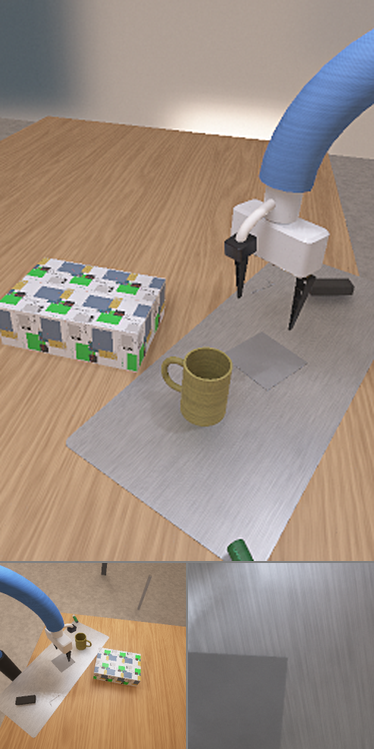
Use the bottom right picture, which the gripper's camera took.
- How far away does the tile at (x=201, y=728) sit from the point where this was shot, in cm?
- 21.9 cm.
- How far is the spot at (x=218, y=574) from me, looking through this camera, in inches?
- 8.3 in.
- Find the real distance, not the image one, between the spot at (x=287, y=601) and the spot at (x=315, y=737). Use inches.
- 3.4 in.
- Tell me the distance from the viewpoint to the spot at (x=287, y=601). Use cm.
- 21.8 cm.
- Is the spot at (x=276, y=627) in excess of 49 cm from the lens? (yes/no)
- No.
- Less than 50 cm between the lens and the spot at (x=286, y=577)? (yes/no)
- Yes.
